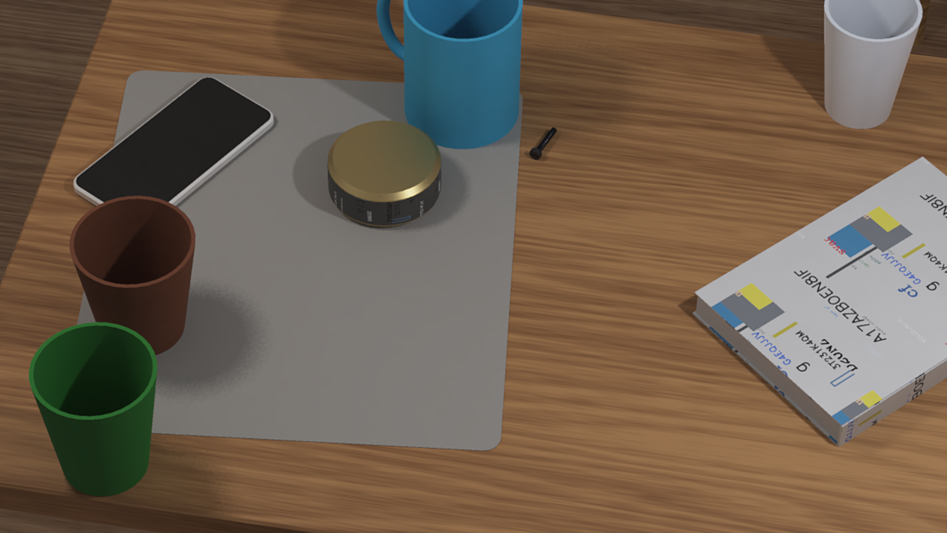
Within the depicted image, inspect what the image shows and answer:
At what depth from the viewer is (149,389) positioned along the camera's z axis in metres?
1.831

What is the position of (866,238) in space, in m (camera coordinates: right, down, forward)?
(0.289, -0.020, 2.035)

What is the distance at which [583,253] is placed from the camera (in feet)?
6.737

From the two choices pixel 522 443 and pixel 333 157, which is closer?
pixel 522 443

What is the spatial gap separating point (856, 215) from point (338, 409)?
415 millimetres

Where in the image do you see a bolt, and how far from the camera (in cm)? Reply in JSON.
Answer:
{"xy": [542, 144], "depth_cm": 212.1}

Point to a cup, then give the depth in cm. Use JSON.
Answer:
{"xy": [137, 257], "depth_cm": 199.4}

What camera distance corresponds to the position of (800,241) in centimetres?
203.2

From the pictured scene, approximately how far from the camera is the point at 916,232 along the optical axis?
6.693 ft

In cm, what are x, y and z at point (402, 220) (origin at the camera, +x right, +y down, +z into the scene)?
(-5.3, -3.4, 206.2)

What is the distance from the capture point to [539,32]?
221.6 centimetres

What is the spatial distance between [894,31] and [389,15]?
1.277 feet

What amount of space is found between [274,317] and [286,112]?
0.211 m

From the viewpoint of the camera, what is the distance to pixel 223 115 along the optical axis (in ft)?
7.001

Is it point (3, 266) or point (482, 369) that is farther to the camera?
point (3, 266)

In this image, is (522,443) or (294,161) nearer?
(522,443)

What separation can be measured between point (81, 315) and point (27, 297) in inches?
1.75

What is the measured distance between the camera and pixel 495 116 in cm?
211.0

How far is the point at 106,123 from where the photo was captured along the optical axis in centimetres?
214.0
